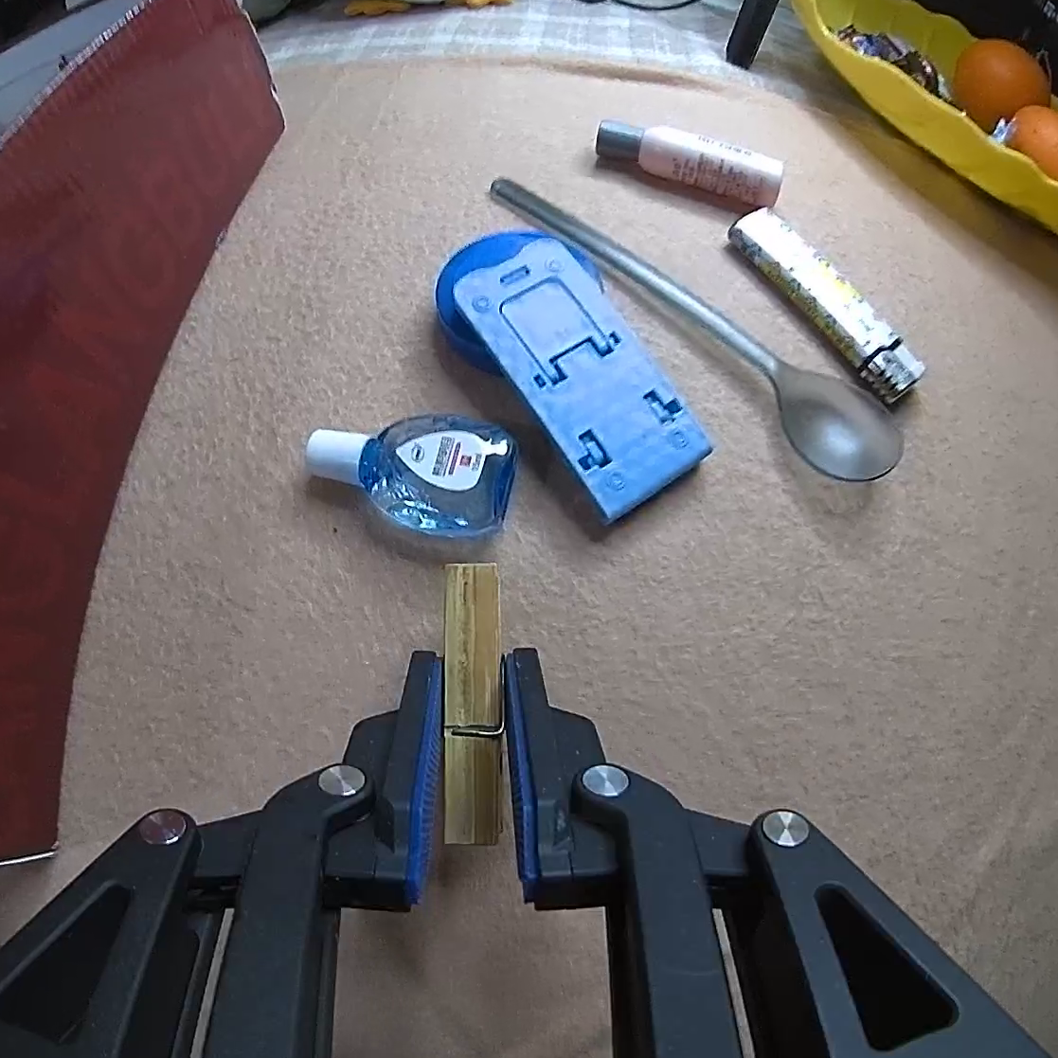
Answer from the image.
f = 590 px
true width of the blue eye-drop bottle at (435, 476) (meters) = 0.028
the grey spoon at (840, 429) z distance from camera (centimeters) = 14.2
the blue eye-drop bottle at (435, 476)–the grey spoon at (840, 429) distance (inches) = 4.5
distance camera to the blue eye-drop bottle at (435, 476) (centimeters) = 14.0
